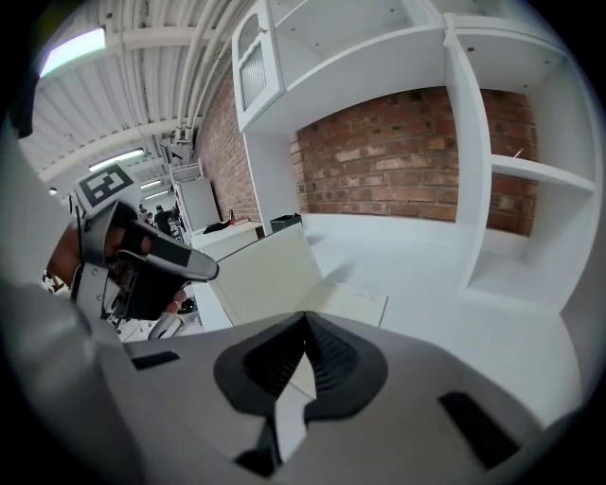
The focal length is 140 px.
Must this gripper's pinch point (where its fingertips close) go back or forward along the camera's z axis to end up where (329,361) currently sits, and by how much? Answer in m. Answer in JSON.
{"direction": "back", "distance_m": 0.032}

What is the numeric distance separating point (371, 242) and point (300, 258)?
312mm

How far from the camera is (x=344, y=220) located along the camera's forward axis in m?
0.601

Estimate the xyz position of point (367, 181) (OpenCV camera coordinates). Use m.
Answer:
(0.258, -0.256, 0.540)

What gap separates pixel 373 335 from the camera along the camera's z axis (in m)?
0.068

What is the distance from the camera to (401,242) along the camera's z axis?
44.7 cm

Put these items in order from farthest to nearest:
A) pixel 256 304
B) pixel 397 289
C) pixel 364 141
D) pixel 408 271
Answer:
pixel 364 141 → pixel 408 271 → pixel 397 289 → pixel 256 304

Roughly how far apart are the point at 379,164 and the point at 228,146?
1.607m

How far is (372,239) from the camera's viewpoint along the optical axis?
1.676ft

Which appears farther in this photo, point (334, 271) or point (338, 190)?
point (338, 190)

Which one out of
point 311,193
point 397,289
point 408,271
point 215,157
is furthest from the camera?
point 215,157

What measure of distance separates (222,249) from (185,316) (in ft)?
2.722

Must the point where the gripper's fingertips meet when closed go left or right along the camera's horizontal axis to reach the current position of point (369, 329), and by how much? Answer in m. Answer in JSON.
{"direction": "right", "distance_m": 0.046}

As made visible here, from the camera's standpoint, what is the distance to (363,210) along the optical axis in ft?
1.994

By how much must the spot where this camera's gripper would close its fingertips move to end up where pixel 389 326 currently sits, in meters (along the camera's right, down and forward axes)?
(0.142, 0.081, 0.085)

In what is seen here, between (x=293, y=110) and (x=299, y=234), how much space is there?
0.467m

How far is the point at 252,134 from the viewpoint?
0.514 m

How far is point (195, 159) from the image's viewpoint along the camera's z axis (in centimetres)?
277.4

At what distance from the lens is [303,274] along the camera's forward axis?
0.297 metres

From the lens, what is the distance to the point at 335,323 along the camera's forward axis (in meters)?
0.085

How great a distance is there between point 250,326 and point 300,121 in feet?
2.334

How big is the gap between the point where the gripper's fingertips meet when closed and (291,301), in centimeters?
16.8

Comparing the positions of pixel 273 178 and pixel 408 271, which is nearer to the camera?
pixel 408 271

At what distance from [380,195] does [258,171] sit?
0.529 m

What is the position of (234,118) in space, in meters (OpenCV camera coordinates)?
(-0.692, -1.207, 1.043)

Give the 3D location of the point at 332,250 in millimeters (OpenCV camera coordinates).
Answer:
(93, 26, 482)

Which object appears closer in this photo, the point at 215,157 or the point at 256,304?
the point at 256,304
